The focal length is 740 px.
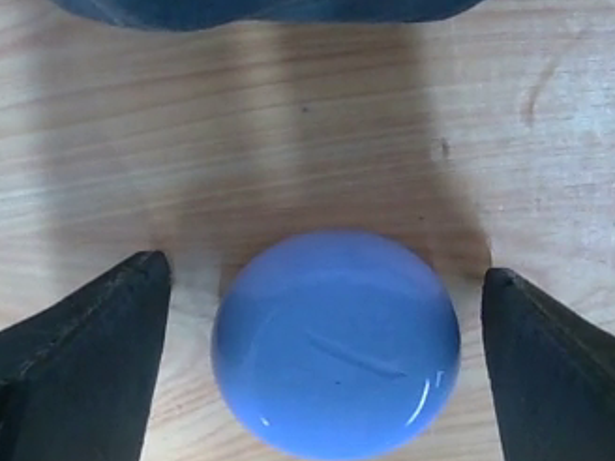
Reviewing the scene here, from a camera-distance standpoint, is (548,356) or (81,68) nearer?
(548,356)

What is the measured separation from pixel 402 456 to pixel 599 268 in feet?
0.207

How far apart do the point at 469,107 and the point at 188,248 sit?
0.205 feet

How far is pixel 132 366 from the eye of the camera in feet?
0.417

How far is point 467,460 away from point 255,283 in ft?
0.247

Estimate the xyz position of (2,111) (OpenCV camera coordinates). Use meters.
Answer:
(-0.058, -0.023, 0.138)

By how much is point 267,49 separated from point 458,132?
40 mm

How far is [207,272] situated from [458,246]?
0.052 m

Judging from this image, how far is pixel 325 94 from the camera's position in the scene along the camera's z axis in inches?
5.36

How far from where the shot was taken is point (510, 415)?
11.9 centimetres

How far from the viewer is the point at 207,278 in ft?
0.504

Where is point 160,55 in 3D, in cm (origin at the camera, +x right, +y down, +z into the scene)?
(-2.7, -3.2, 13.3)

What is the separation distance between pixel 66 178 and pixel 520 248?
0.092 m

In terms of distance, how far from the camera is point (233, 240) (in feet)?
0.491

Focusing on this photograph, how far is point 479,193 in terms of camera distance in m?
0.145

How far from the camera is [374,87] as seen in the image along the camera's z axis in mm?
135

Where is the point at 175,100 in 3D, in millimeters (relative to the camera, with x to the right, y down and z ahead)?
(-25, -25, 137)

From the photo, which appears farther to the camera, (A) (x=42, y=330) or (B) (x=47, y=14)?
(B) (x=47, y=14)

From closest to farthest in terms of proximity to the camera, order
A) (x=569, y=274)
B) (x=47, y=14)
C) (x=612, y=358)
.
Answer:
1. (x=612, y=358)
2. (x=47, y=14)
3. (x=569, y=274)

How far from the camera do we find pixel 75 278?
154 millimetres

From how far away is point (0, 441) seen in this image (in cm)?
7.9

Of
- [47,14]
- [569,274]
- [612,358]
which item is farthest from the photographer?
[569,274]

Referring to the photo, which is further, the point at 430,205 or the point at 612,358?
the point at 430,205
